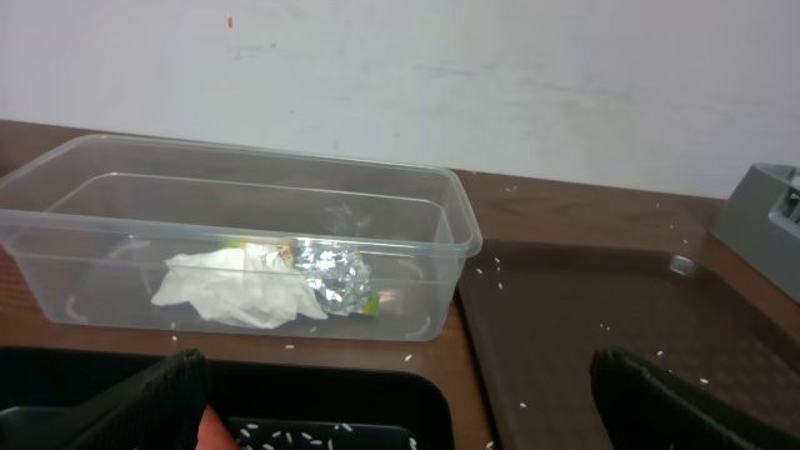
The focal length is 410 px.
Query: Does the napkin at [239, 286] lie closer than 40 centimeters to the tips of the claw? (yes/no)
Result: yes
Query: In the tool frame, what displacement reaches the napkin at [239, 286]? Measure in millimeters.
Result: Move 111 millimeters left, 86 millimeters down and 159 millimeters forward.
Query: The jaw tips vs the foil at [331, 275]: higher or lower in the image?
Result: The jaw tips are lower in the image.
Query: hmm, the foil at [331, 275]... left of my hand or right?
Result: Pretty sure it's left.
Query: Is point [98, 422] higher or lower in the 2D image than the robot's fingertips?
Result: Point [98, 422] is lower in the 2D image.
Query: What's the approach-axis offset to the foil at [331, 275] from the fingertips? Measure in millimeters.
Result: The foil at [331, 275]: 159 millimeters.
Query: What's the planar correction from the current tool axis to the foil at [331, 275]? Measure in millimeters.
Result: The sideways and vertical offset from the gripper's axis to the foil at [331, 275] is 47 millimeters left and 77 millimeters down.
